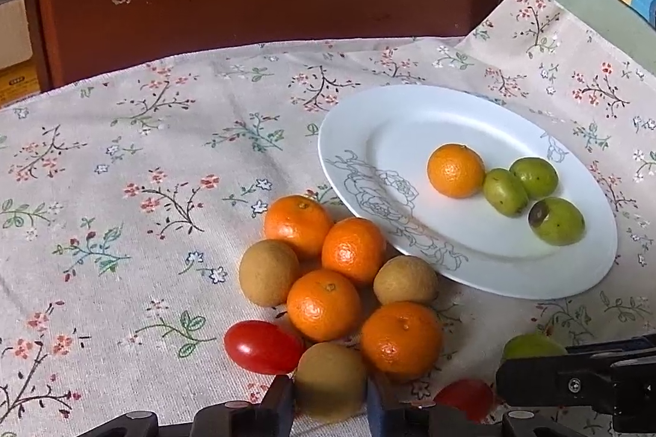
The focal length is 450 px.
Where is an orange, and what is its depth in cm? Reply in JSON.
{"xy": [401, 339], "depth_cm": 17.1}
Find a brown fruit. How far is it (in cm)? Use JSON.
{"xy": [331, 379], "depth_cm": 15.0}
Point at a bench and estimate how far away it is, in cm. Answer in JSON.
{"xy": [31, 221], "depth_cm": 20.7}
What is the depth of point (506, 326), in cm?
21.0
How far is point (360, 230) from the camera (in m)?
0.197
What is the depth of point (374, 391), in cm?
13.6
